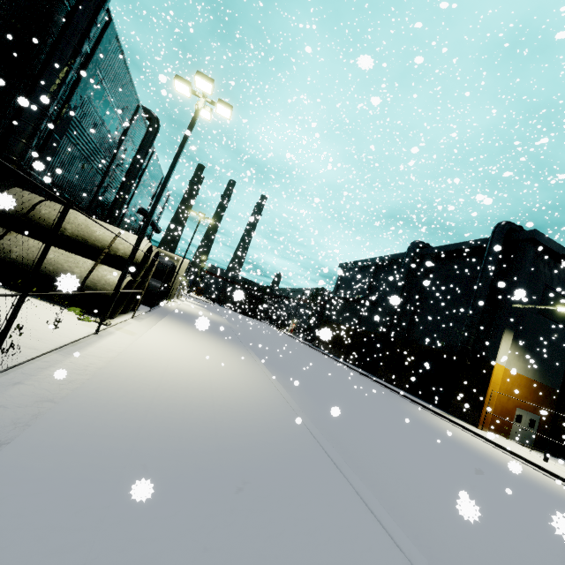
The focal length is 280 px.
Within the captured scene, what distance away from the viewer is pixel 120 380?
584 cm

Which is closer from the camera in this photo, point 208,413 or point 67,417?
point 67,417

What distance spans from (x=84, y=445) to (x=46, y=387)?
2019 mm

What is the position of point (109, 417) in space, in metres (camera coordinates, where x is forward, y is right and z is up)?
(4.36, -2.67, -2.08)

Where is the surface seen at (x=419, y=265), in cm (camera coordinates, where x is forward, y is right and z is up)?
(3347, 1626, 204)

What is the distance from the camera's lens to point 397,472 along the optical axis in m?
7.29

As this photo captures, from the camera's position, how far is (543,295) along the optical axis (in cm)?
2342

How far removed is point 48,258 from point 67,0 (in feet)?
40.9

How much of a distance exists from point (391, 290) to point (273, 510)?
3587cm

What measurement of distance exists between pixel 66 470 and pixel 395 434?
442 inches

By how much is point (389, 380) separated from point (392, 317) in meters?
6.87

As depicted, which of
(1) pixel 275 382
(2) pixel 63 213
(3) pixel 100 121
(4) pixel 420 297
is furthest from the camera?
(4) pixel 420 297

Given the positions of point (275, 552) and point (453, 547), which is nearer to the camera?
point (275, 552)

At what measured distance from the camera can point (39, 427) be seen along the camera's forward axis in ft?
11.6

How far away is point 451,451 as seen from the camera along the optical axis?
11773 mm

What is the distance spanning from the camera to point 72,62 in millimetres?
12805

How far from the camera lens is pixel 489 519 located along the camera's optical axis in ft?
21.5

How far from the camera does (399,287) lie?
106 ft

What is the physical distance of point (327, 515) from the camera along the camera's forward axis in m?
3.98

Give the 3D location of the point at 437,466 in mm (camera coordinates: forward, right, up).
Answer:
(9047, 4962, -5895)

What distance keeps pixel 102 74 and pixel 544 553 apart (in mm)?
27849

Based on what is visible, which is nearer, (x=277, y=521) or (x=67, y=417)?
(x=277, y=521)

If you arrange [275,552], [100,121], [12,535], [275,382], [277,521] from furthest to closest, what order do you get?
[100,121] → [275,382] → [277,521] → [275,552] → [12,535]
